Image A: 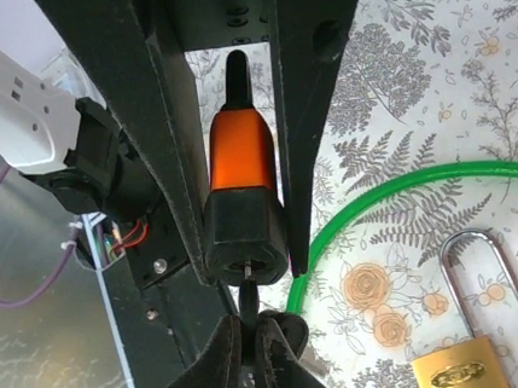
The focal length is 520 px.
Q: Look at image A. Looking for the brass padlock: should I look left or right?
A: Right
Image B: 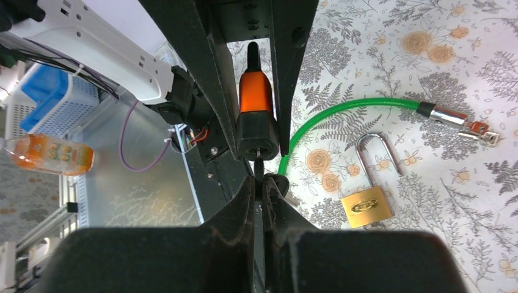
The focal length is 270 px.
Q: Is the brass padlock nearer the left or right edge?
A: Right
